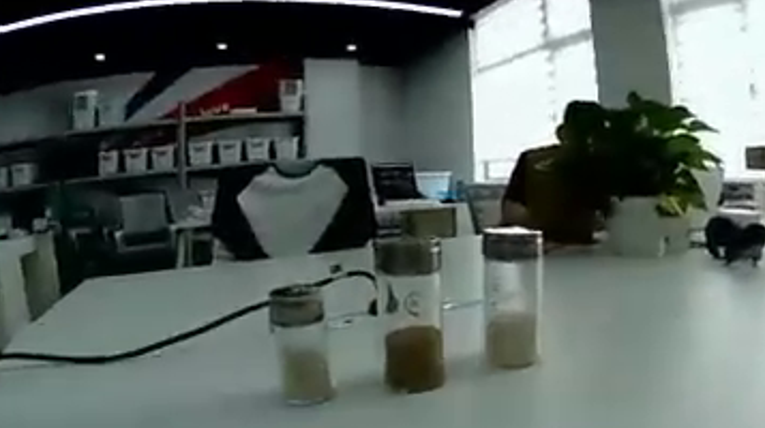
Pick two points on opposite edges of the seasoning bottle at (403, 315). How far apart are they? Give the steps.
True size ≈ 4.6 cm
Edge pixels: (382, 316), (440, 314)
Size in pixels = √((440 - 382)² + (316 - 314)²) = 58 px
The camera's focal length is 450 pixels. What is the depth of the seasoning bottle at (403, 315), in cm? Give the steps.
Distance from the camera = focal length · true size / size in pixels = 450 · 4.6 / 58 = 35.7 cm
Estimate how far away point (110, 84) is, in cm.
407.0
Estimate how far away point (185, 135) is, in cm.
436.4
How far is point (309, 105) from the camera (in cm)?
500.1
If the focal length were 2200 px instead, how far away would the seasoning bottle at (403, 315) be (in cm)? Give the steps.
Distance from the camera = focal length · true size / size in pixels = 2200 · 4.6 / 58 = 174.5 cm
